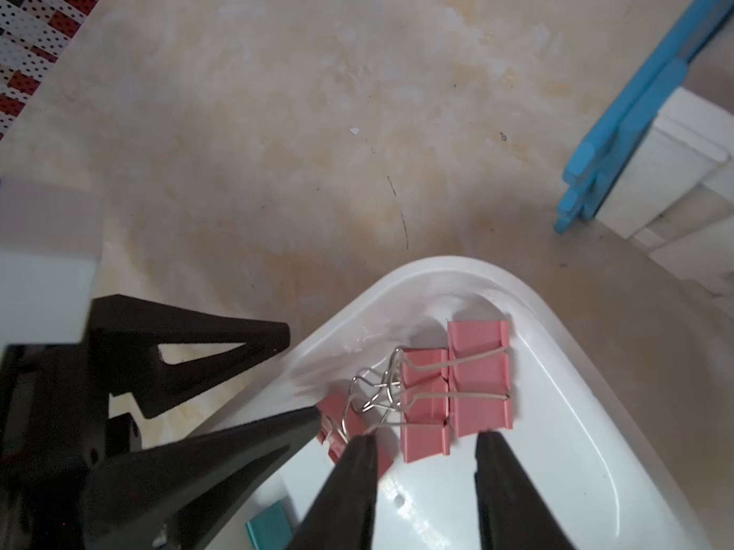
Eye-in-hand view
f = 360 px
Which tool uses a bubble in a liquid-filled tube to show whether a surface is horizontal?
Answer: A spirit level
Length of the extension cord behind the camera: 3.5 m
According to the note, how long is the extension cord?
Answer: 3.5 m
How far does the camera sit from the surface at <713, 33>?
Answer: Approx. 110 mm.
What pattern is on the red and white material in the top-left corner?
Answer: Checks with small dots
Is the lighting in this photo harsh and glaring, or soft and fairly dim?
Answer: The lighting is soft and fairly dim.
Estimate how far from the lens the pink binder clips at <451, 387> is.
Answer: Approx. 179 mm.
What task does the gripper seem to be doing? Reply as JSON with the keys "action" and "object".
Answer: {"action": "picking up or placing", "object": "binder clip"}
